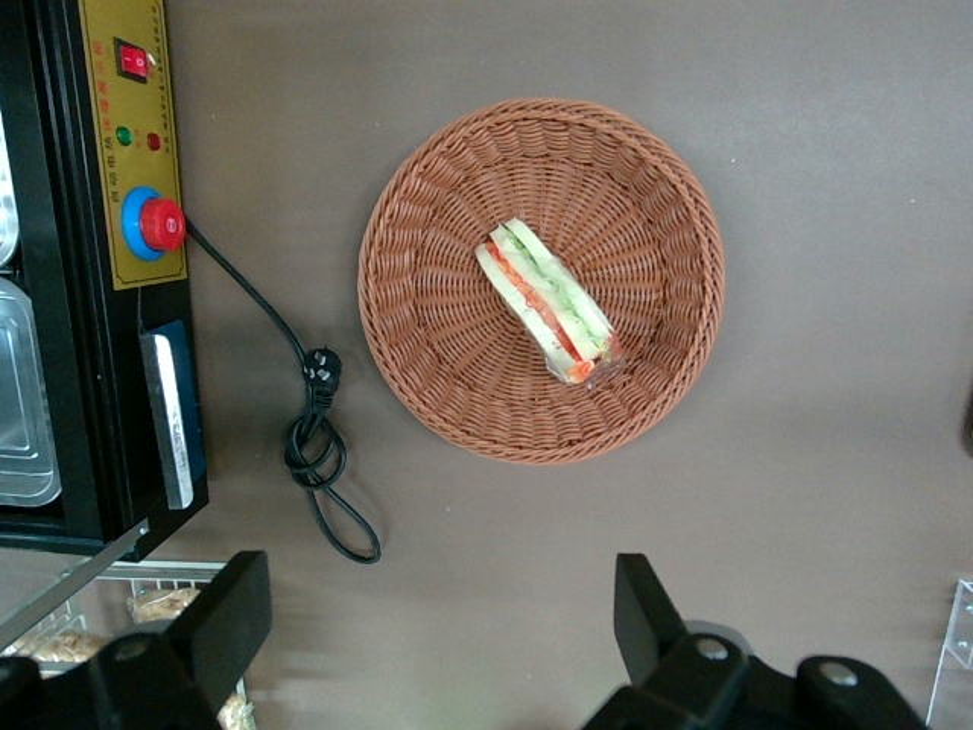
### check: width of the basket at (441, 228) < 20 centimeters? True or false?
False.

